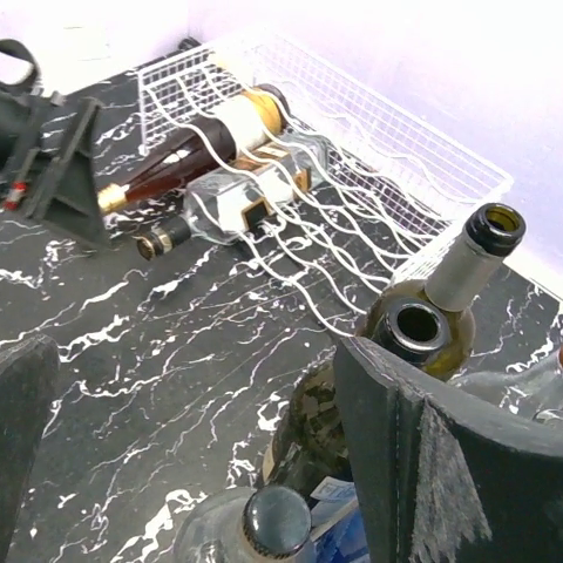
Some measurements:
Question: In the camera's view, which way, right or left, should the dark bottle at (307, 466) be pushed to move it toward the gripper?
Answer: left

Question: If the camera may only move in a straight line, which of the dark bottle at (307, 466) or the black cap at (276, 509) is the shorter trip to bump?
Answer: the black cap

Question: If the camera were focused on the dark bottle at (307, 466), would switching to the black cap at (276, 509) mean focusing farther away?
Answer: no

